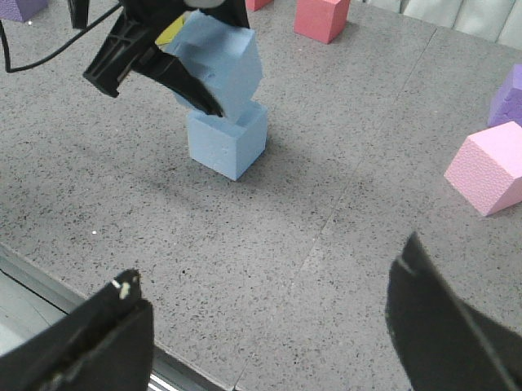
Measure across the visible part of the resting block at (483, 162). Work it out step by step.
True span ≈ 8.3 cm
Edge pixels: (483, 131), (483, 215)
Span in the image = 215 - 131 = 84 px
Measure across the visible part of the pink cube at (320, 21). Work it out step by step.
True span ≈ 7.9 cm
Edge pixels: (294, 21), (346, 21)
Span in the image = 346 - 294 = 52 px
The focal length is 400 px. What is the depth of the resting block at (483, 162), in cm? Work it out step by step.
Depth = focal length * true span / span in the image = 400 * 8.3 / 84 = 39.5 cm
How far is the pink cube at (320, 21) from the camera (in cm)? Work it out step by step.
Depth = focal length * true span / span in the image = 400 * 7.9 / 52 = 60.8 cm
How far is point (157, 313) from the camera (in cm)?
32.2
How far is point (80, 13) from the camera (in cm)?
28.5
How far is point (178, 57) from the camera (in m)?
0.325
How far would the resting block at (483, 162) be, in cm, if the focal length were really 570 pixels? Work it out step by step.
Depth = focal length * true span / span in the image = 570 * 8.3 / 84 = 56.3 cm
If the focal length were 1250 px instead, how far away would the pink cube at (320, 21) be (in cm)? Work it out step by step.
Depth = focal length * true span / span in the image = 1250 * 7.9 / 52 = 189.9 cm
